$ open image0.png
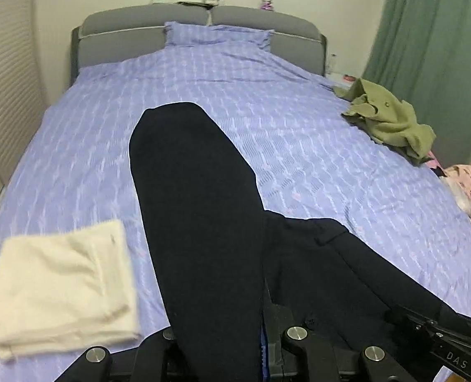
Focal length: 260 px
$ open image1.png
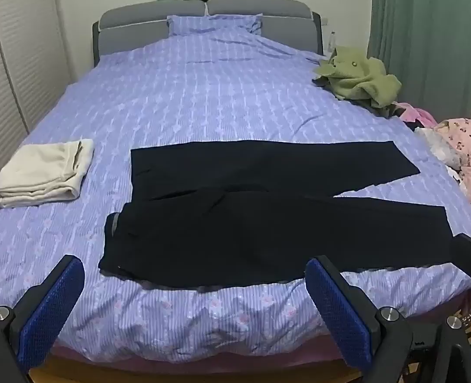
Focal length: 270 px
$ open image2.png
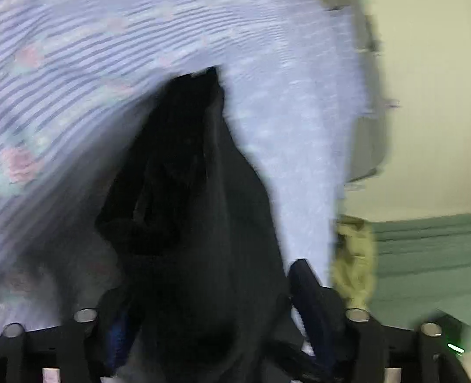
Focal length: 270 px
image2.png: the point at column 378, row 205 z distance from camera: 88.5 inches
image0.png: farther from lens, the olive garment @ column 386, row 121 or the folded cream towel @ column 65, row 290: The olive garment
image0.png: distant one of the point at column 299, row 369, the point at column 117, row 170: The point at column 117, row 170
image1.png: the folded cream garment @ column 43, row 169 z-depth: 25.4 inches
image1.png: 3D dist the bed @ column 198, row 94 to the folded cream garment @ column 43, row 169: 27.4 inches
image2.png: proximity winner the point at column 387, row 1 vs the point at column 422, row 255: The point at column 387, row 1
